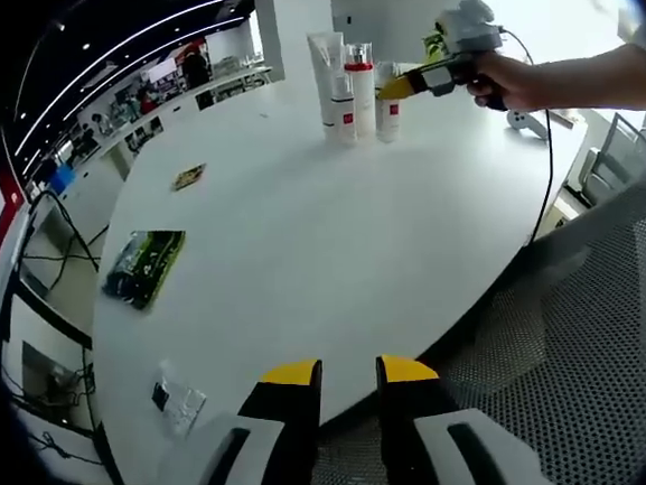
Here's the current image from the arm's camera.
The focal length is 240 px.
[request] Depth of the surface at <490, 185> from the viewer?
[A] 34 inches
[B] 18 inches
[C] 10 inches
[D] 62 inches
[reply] C
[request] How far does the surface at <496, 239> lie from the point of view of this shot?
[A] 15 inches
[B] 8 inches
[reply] B
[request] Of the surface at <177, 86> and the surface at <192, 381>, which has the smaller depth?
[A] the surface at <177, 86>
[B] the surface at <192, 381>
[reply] B
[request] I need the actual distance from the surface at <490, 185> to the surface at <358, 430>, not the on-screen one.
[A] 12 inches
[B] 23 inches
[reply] A
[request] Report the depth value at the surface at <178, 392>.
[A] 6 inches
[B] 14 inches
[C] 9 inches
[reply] A
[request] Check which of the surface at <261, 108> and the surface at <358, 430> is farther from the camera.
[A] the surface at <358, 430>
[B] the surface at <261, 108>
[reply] B
